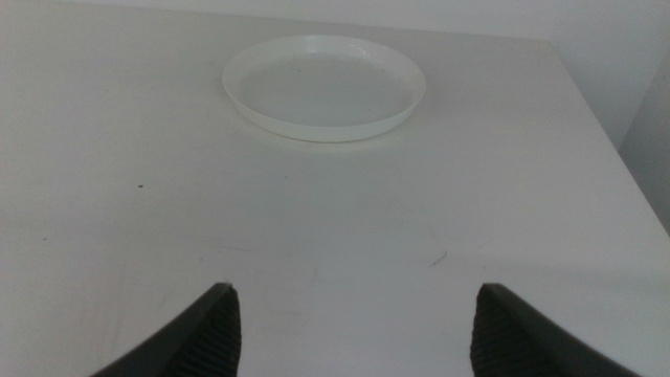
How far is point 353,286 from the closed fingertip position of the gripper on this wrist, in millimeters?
166

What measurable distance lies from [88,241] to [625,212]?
36.7 centimetres

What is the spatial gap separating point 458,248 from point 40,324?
246 millimetres

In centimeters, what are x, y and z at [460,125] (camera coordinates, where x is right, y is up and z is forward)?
(11.1, 5.6, 42.3)

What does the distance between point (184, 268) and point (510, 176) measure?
0.815ft

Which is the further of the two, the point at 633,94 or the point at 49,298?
the point at 633,94

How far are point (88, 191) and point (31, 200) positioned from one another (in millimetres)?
36

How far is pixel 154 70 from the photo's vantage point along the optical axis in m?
0.47

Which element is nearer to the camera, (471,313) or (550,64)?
(471,313)

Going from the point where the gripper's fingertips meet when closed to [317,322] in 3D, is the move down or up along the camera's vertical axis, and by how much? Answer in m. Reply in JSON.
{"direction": "down", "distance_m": 0.043}

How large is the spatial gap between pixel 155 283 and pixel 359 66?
0.31m

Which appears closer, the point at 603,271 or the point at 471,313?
the point at 471,313

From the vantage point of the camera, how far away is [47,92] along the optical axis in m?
0.43

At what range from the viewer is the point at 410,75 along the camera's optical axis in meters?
0.46

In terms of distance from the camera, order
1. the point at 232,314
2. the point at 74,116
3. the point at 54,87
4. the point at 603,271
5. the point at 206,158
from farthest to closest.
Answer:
the point at 54,87
the point at 74,116
the point at 206,158
the point at 603,271
the point at 232,314

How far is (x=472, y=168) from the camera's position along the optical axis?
1.232 ft

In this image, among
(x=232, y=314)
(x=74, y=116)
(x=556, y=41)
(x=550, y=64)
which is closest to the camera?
(x=232, y=314)

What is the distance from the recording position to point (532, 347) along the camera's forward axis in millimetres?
88

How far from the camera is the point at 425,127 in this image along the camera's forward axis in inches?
16.43

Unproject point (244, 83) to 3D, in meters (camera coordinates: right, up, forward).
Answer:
(-0.087, 0.100, 0.454)

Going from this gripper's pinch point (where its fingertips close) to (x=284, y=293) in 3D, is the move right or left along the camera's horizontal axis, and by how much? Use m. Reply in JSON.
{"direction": "left", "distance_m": 0.036}

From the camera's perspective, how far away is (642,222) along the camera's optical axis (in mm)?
335

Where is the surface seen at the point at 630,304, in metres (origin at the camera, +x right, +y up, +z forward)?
(0.175, -0.069, 0.281)

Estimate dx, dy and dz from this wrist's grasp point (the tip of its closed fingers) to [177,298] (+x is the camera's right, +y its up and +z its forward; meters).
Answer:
(-0.096, -0.032, 0.151)

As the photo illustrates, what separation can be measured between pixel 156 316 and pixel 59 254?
8.0cm

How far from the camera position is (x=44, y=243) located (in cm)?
29.4

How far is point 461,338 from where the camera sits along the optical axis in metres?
0.26
